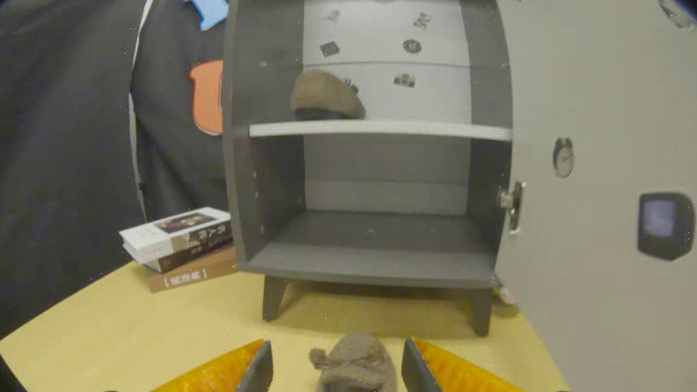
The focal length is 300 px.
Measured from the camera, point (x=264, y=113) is 43.9 cm away.
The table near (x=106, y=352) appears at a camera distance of 29.8 cm.
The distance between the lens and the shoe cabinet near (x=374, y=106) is 58.9 cm.
